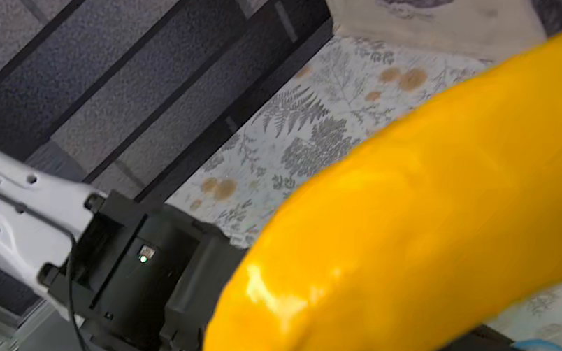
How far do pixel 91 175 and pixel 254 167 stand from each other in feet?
0.89

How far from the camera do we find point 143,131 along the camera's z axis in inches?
30.52

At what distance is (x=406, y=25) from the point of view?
0.69 meters

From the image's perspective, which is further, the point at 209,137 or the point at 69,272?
the point at 209,137

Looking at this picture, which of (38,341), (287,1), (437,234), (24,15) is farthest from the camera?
(287,1)

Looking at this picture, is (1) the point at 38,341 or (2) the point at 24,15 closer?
(2) the point at 24,15

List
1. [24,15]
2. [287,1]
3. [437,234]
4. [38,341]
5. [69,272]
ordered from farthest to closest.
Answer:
[287,1] > [38,341] > [24,15] > [69,272] > [437,234]

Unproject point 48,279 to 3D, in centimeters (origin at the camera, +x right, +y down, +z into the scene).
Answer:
(-12.8, 5.4, 24.5)

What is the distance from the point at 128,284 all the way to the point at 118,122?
1.805ft

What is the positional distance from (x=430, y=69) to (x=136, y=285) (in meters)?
0.53

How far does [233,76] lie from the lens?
826 millimetres

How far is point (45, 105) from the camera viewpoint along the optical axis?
68.4 centimetres

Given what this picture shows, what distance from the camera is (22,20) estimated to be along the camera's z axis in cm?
63.7

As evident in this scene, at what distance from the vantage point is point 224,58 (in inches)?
31.82

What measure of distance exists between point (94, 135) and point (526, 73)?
751mm

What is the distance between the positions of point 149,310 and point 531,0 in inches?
19.96

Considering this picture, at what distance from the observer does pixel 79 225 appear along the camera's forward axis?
0.835 ft

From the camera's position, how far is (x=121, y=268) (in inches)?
9.73

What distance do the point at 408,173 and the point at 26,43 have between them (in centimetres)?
70.9

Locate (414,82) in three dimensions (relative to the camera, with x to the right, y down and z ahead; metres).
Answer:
(0.175, -0.109, 0.657)

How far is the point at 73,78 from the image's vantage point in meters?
0.69

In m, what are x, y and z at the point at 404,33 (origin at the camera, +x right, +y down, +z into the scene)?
(0.169, -0.177, 0.701)

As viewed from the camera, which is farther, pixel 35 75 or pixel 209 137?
pixel 209 137
